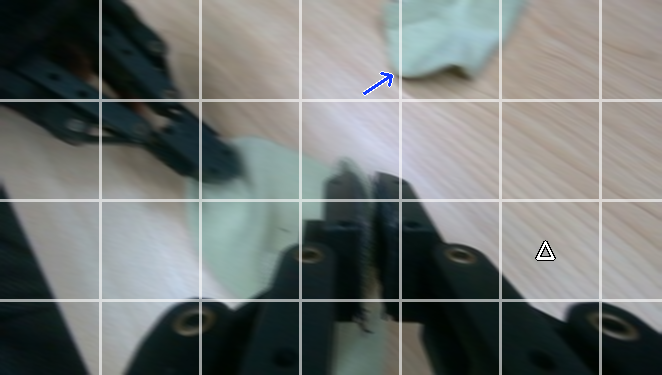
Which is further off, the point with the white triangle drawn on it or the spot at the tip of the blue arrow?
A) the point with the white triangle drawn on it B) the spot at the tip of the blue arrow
B
